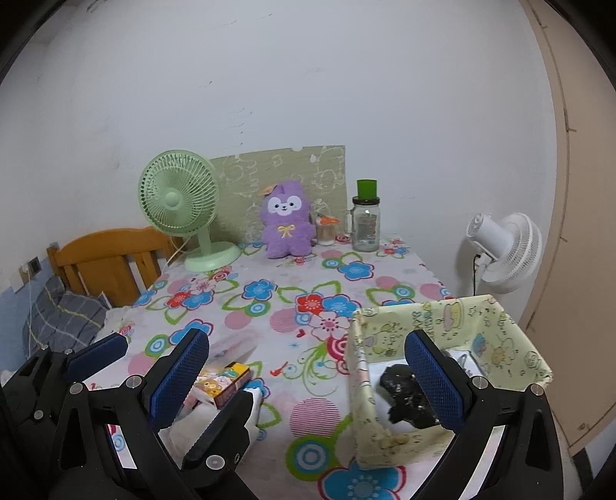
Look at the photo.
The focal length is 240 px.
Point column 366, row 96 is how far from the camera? 559 mm
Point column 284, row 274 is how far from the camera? 545 mm
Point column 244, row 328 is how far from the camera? 386 mm
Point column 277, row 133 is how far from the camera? 613 mm
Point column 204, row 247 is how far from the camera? 629 mm
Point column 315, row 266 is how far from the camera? 568 mm
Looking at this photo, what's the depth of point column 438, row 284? 451 mm
